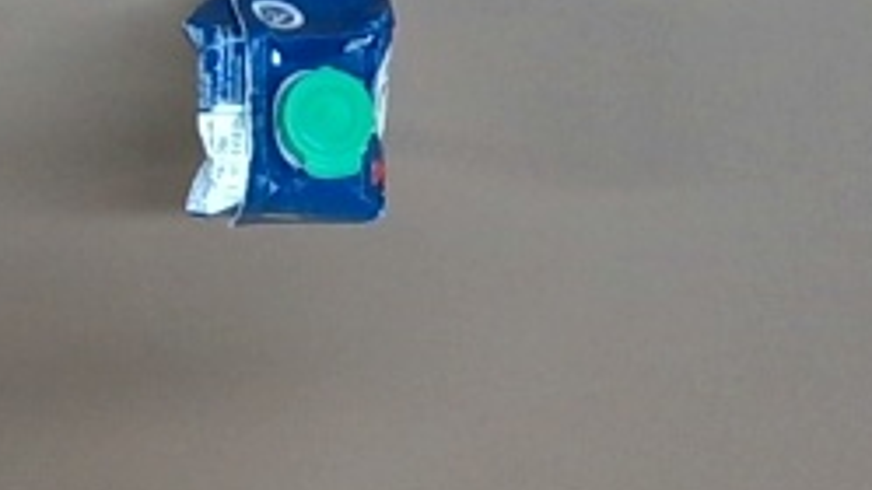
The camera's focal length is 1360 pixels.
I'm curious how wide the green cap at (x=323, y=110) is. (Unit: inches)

1.3

